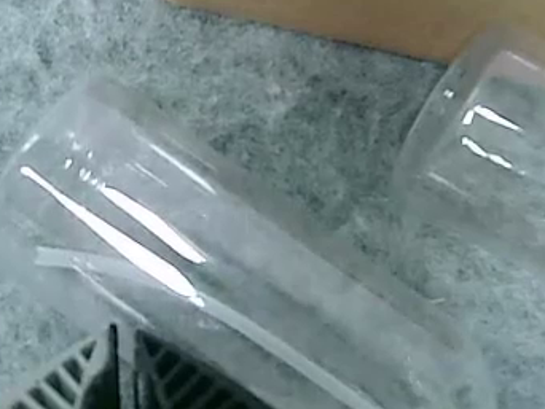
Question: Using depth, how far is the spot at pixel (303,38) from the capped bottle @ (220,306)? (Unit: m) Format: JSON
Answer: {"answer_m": 0.068}

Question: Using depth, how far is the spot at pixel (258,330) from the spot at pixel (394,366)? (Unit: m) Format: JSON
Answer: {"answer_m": 0.028}

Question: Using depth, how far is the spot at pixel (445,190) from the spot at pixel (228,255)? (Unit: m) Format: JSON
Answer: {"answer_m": 0.051}

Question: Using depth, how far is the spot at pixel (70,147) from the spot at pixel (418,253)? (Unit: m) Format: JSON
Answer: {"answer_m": 0.080}

